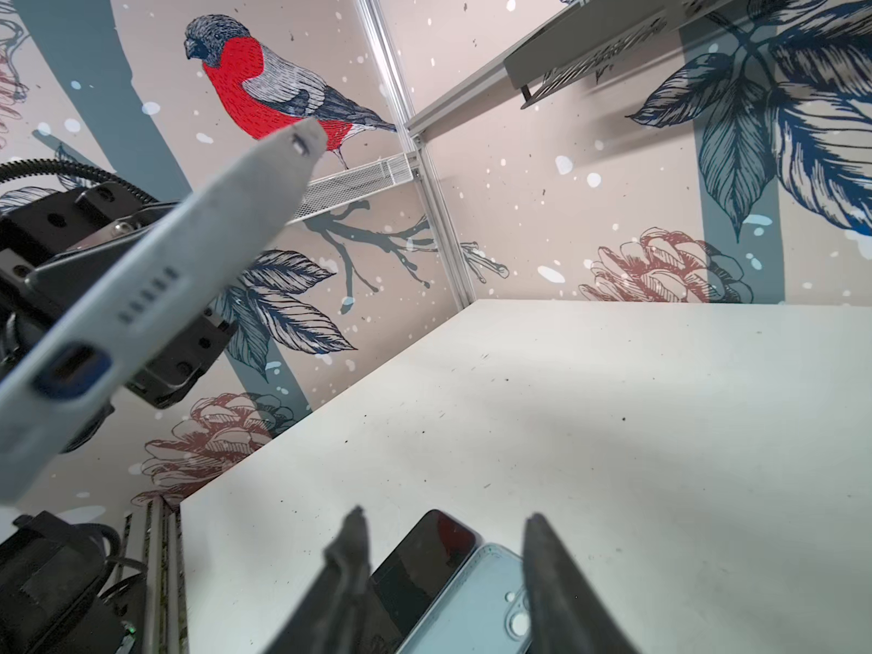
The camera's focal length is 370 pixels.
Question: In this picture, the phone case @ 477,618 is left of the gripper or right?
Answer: Should be right.

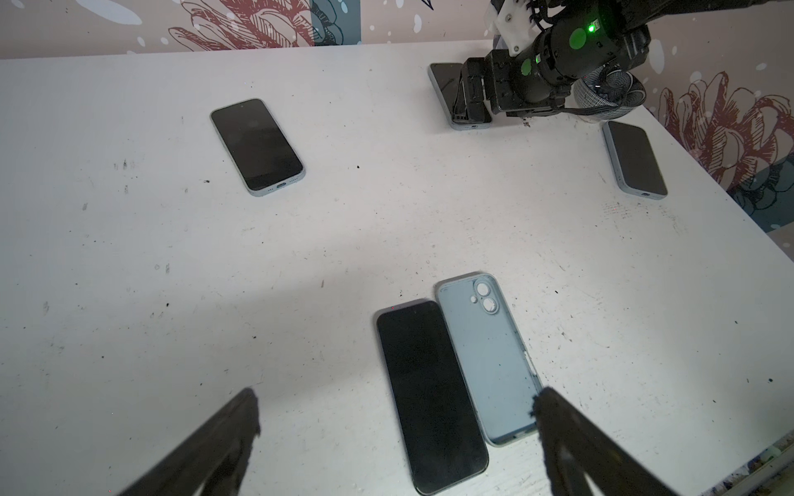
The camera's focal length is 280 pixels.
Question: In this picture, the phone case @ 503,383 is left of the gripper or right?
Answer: Should be right.

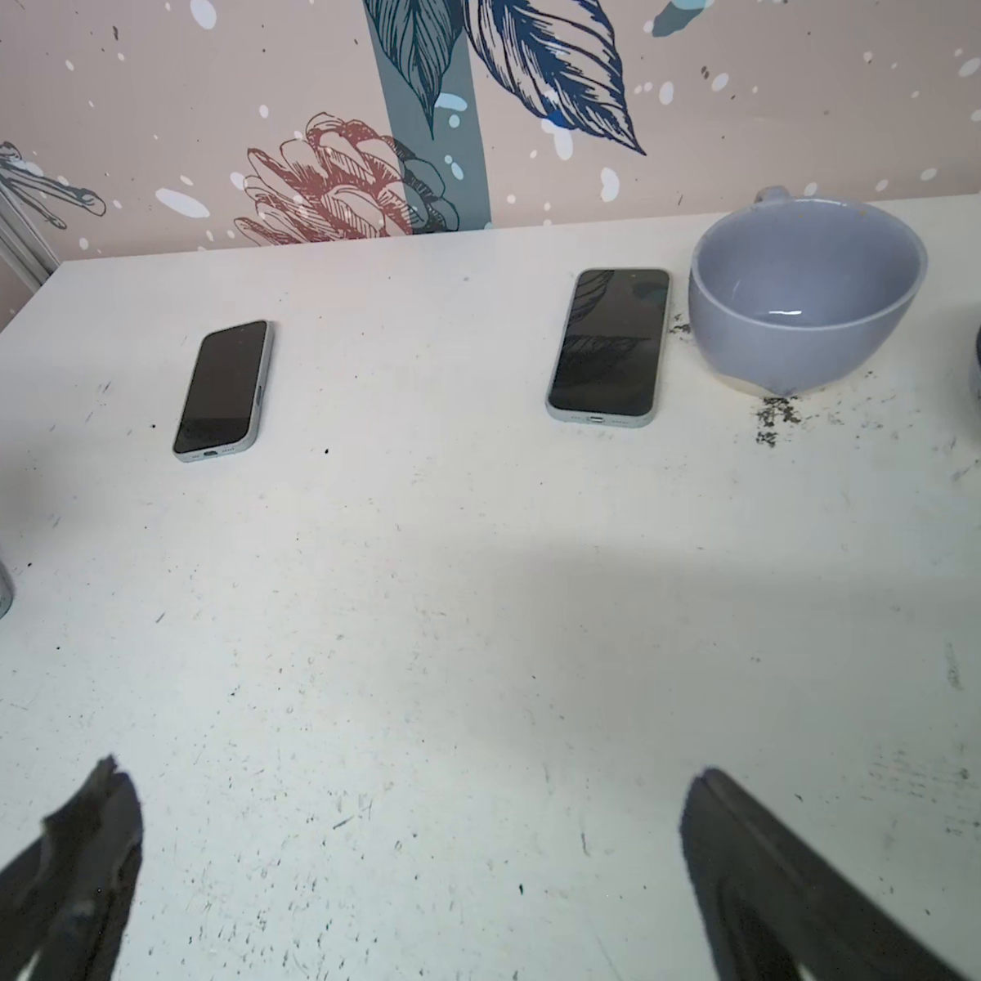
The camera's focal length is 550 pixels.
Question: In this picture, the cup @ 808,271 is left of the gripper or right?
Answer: Should be right.

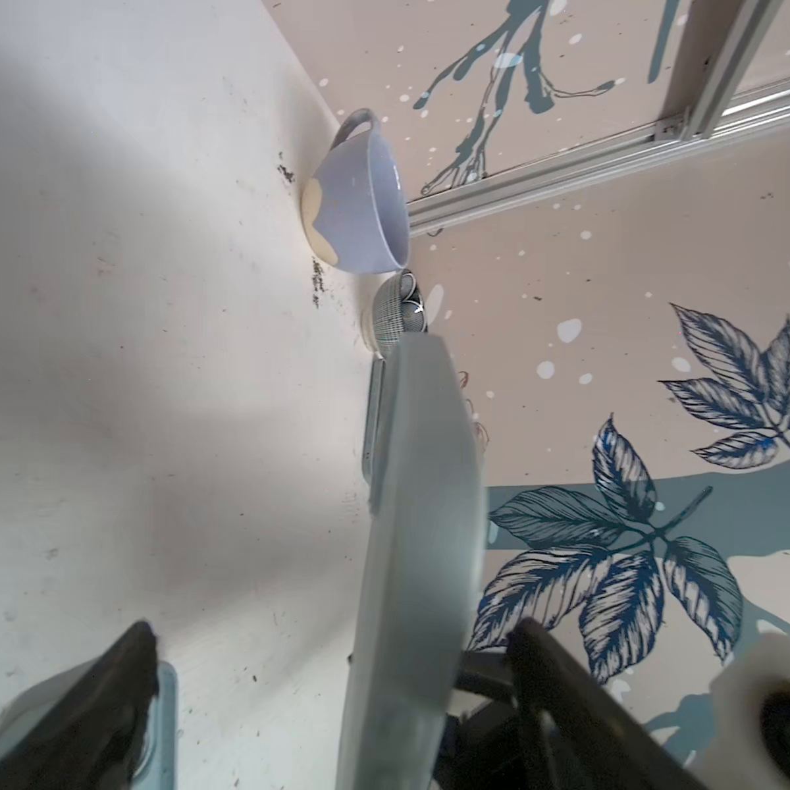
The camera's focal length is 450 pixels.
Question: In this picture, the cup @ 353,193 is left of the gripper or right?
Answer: Should be right.

